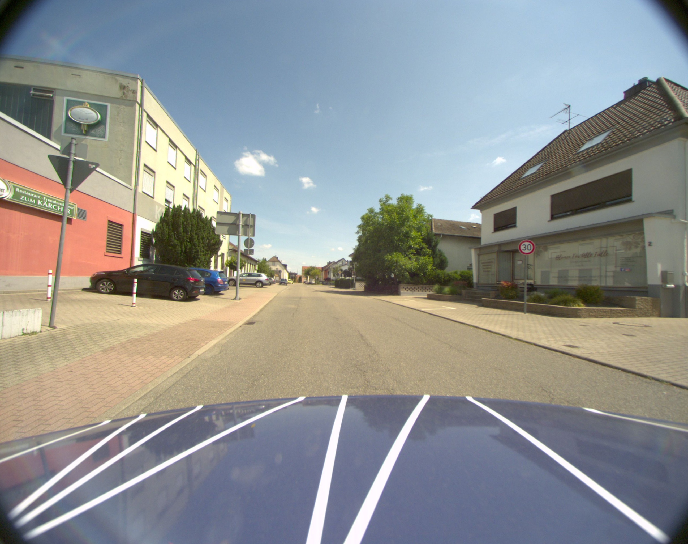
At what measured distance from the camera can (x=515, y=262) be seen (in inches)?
640

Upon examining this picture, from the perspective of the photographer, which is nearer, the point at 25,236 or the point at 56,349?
the point at 56,349

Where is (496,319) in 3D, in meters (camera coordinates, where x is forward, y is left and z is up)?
(9.15, -5.72, -1.69)

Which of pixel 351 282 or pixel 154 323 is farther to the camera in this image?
pixel 351 282

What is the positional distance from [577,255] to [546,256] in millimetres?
1569

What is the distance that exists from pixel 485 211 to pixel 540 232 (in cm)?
504

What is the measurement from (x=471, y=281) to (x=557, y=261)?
33.4 ft

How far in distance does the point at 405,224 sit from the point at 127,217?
20554 millimetres

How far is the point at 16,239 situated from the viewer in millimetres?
7692

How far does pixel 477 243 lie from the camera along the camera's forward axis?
26.6m

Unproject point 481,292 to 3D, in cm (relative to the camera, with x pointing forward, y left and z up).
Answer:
(1533, -863, -114)

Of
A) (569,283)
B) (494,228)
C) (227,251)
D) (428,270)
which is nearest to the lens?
(569,283)

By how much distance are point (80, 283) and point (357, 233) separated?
24489 millimetres

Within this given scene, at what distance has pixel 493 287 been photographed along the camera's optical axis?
669 inches

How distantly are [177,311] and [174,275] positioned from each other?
1.96 metres

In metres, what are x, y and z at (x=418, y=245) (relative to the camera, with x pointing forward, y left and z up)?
(24.52, -7.45, 2.96)

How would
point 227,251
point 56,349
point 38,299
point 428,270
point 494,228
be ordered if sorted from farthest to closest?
point 227,251 → point 428,270 → point 494,228 → point 38,299 → point 56,349

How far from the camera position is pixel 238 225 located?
42.6ft

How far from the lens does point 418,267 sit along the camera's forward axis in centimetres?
2240

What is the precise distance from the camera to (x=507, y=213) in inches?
673

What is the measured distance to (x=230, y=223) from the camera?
1314cm

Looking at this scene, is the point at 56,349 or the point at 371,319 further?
the point at 371,319

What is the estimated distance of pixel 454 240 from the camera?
26.1 m
